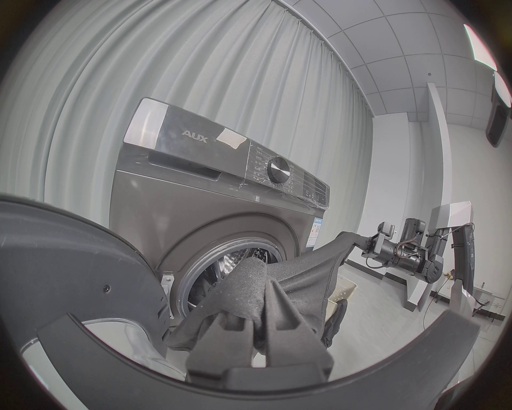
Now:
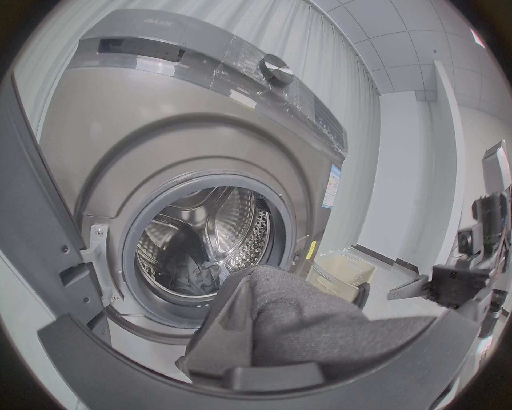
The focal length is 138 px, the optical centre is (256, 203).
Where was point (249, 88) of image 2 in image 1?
[260, 190]
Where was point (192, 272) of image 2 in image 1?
[207, 292]
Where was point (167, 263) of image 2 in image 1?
hidden
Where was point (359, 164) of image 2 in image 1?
[349, 187]
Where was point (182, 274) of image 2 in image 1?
[198, 293]
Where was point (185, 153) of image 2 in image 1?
[223, 235]
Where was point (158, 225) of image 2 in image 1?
hidden
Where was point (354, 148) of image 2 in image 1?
[344, 173]
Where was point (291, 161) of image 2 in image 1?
[284, 225]
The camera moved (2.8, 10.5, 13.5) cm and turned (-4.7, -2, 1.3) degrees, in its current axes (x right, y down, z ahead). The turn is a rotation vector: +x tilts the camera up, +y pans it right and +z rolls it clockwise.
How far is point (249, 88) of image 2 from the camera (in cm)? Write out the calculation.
Match in image 1: (260, 190)
Lens distortion: too large to triangulate
Estimated depth ≈ 15.6 cm
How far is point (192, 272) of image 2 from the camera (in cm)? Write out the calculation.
Match in image 1: (207, 292)
Lens distortion: too large to triangulate
Estimated depth ≈ 38.6 cm
